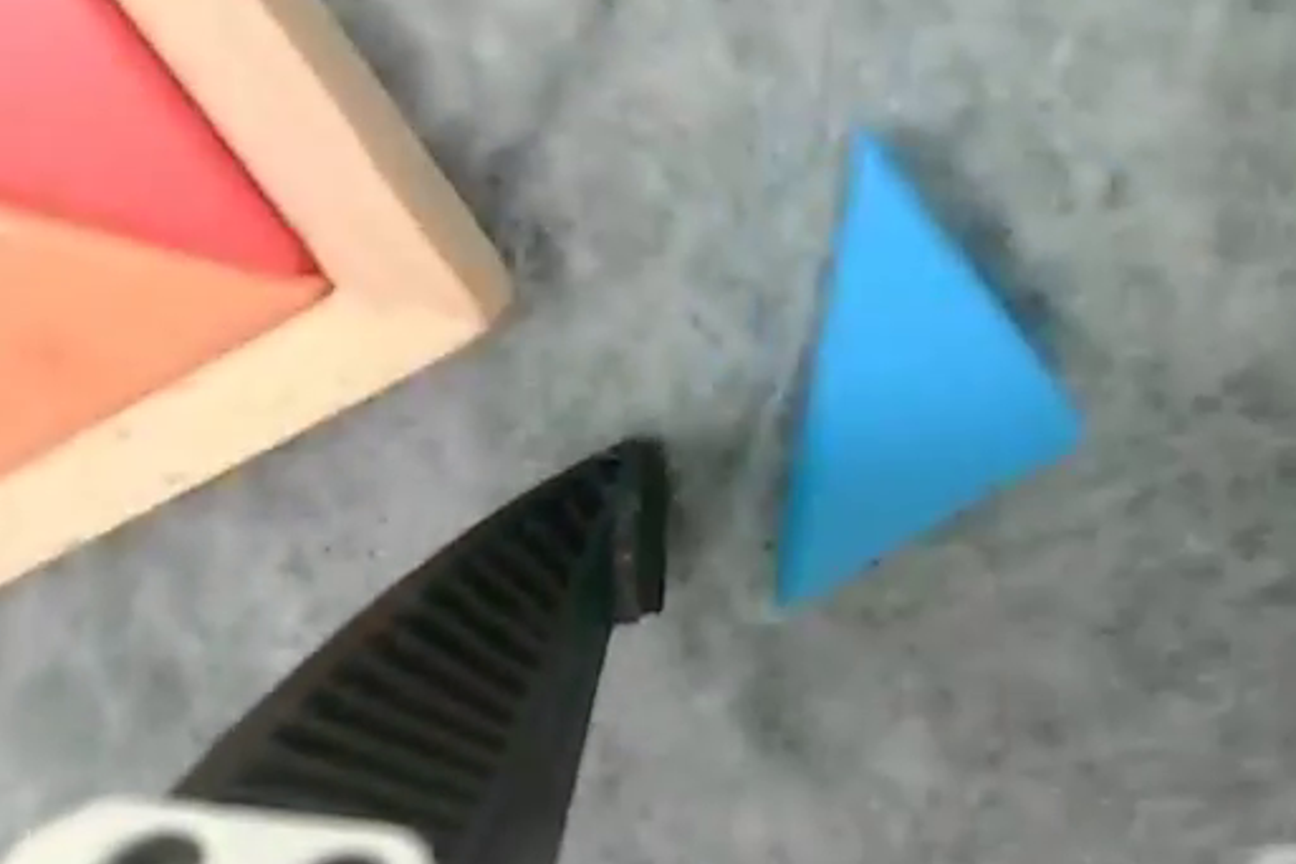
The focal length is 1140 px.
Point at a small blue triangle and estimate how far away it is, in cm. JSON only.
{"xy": [933, 408], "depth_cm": 10.0}
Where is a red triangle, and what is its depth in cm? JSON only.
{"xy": [46, 109], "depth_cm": 8.5}
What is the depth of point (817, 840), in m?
0.131
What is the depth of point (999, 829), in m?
0.130
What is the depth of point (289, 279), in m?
0.091
